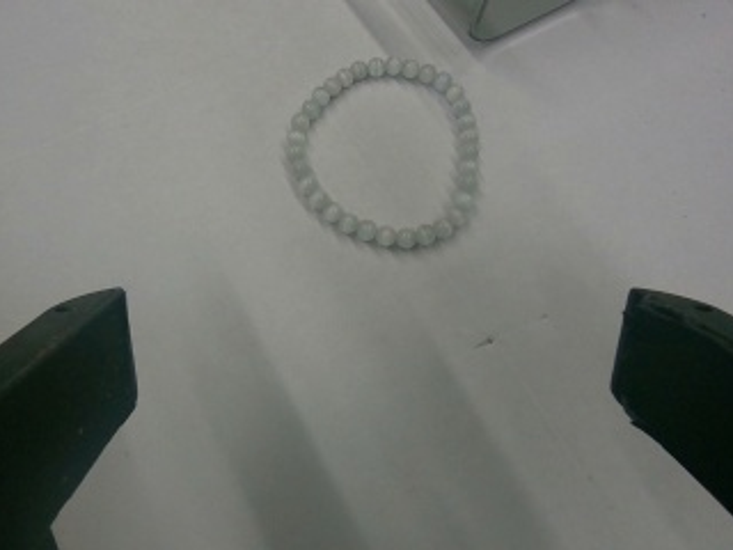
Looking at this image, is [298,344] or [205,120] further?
[205,120]

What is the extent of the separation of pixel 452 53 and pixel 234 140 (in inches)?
3.14

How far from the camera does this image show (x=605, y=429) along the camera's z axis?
0.14m

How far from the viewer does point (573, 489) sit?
129 millimetres

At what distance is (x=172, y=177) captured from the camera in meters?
0.15

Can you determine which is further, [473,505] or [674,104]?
[674,104]

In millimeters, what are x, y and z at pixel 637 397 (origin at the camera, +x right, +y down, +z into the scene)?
(47, 21, 91)

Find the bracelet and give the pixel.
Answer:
(383, 150)

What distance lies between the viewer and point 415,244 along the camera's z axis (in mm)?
147

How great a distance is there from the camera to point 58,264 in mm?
136

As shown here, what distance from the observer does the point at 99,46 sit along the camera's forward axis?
16.3cm

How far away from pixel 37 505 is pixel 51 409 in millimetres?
12

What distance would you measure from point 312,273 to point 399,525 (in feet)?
0.23

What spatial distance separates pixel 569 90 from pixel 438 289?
0.09 meters

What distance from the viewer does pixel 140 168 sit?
0.486 feet

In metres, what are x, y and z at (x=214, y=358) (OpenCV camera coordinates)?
(-0.041, 0.023, 0.132)

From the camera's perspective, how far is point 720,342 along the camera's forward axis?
74 mm

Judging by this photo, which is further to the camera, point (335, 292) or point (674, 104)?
point (674, 104)
